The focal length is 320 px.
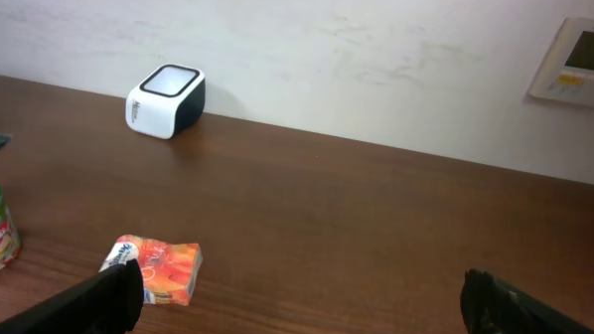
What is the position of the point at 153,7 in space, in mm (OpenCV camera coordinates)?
(-251, -279, 557)

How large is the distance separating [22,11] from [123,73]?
20.4cm

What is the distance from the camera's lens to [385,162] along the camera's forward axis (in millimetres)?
561

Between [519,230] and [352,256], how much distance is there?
0.264m

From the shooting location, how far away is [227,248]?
33.5cm

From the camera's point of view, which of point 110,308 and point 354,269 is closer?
point 110,308

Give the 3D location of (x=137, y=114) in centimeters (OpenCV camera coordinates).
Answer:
(-25.4, -8.3, 50.9)

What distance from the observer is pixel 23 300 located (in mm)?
253

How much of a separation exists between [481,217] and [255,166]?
0.333m

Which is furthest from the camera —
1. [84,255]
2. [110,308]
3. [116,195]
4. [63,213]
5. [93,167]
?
[93,167]

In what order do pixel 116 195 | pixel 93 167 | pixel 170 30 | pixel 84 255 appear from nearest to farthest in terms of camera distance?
1. pixel 84 255
2. pixel 116 195
3. pixel 93 167
4. pixel 170 30

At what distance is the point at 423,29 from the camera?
0.525m

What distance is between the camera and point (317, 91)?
59.5 cm

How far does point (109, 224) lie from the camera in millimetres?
339

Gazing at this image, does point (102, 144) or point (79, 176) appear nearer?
point (79, 176)

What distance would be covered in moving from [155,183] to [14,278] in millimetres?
172

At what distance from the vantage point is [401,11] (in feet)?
1.693

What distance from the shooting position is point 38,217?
1.091 feet

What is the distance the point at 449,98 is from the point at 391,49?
0.138m

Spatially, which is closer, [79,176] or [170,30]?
[79,176]

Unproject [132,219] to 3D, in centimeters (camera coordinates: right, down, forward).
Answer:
(-18.1, 5.7, 35.1)

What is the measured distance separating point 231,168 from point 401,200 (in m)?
0.249

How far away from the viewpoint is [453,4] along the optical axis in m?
0.503
